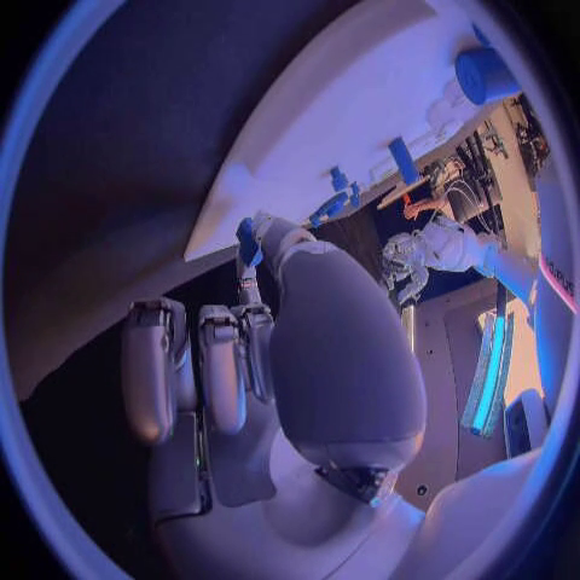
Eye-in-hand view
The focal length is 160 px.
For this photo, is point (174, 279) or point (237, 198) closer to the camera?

Point (237, 198), by the look of it.

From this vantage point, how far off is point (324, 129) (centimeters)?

Depth: 6.6 cm.

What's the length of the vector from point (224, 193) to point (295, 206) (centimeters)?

It comes to 11.0 cm.

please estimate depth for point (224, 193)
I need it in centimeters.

9.8 cm from the camera.

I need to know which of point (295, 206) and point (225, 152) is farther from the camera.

Point (295, 206) is more distant.

